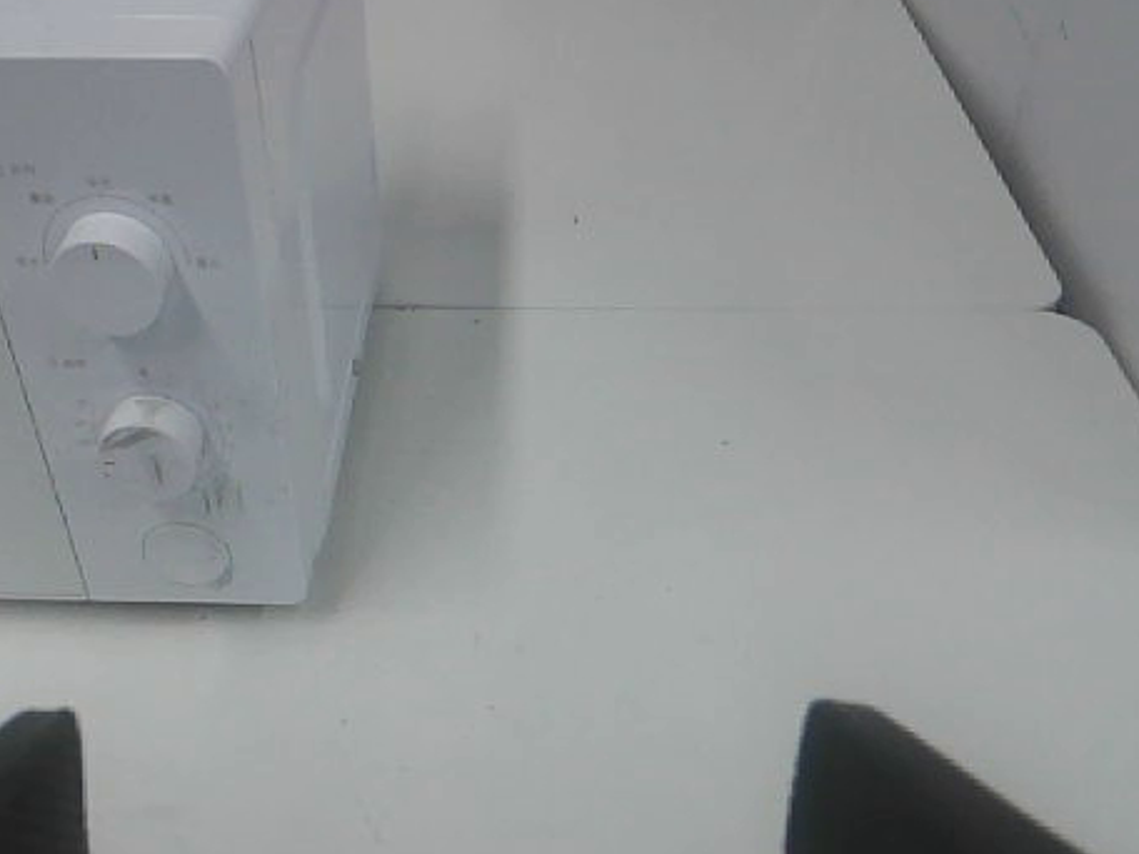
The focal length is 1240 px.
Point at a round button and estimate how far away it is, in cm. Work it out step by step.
Position in the image: (116, 270)
Opposite edges: (86, 325), (138, 220)
Size in the image = sqrt((138 - 86)**2 + (325 - 220)**2) = 117 px
True size ~ 3.9 cm
Depth = focal length * true size / size in the image = 1240 * 3.9 / 117 = 41.3 cm
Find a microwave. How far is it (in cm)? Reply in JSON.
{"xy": [11, 225], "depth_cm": 40.6}
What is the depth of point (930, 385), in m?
0.640
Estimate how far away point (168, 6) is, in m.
0.396
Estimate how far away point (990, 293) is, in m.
0.700
